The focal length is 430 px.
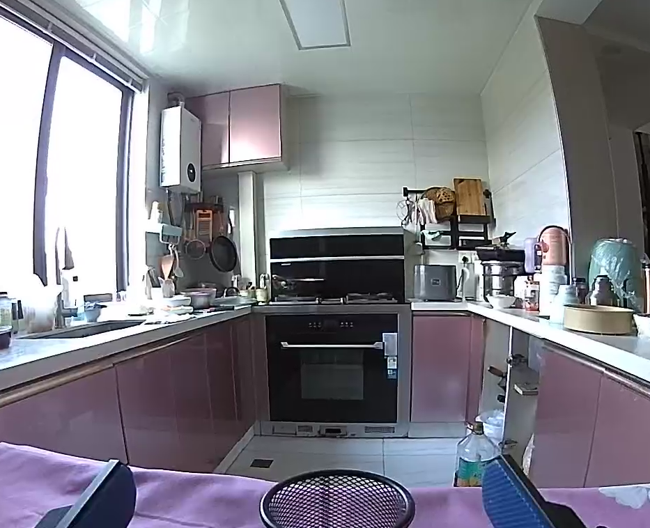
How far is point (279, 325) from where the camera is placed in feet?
7.99

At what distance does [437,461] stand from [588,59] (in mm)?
2209

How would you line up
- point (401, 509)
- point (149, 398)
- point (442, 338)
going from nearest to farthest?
point (401, 509) → point (149, 398) → point (442, 338)

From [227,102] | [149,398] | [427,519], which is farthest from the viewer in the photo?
[227,102]

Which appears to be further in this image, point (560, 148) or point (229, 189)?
point (229, 189)

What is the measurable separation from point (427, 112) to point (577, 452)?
259.6cm

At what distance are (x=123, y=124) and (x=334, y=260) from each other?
1.61m

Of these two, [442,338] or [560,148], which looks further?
[442,338]

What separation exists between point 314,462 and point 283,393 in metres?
0.51

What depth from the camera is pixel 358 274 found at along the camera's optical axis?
9.247 feet

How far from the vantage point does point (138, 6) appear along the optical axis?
1638mm

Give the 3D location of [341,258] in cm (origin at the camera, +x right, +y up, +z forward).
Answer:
(11.1, 3.5, 284.9)

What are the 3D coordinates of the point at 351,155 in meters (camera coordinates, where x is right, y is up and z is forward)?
(0.190, 0.779, 2.994)

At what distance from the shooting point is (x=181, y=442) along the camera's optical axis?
4.708 feet

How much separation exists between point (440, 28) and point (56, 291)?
2247mm

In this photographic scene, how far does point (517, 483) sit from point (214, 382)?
1.91 metres

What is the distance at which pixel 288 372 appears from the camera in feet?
7.95

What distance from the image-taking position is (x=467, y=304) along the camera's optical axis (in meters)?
2.33

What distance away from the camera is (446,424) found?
2.33m

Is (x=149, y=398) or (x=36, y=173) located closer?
(x=149, y=398)

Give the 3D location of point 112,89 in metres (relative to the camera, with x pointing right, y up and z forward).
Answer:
(-1.204, 1.078, 2.145)

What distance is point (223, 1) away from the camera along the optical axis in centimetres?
173.7

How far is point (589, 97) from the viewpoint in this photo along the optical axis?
164.3 centimetres
